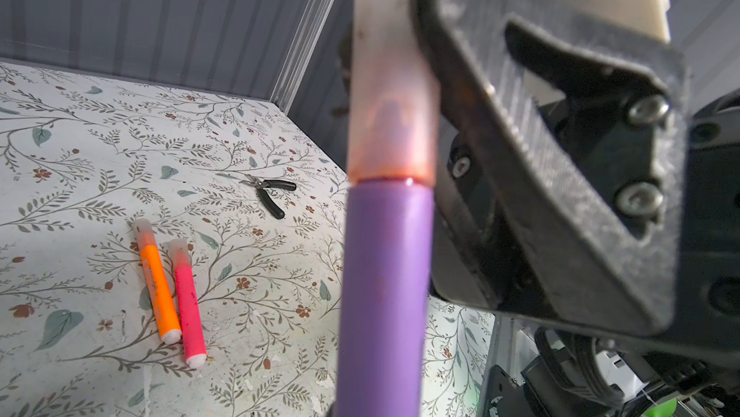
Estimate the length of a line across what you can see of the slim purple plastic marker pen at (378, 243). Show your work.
True size ≈ 1.4 cm
Edge pixels: (345, 242), (430, 246)
Size in the image = sqrt((430 - 345)^2 + (246 - 242)^2) = 85 px
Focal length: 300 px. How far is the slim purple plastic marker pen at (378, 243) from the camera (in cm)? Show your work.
Distance from the camera = focal length * true size / size in the image = 300 * 1.4 / 85 = 4.9 cm
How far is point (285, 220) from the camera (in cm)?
46.6
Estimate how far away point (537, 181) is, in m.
0.051
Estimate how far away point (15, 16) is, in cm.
38.6
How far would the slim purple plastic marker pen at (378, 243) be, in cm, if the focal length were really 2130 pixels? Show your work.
Distance from the camera = focal length * true size / size in the image = 2130 * 1.4 / 85 = 35.1 cm
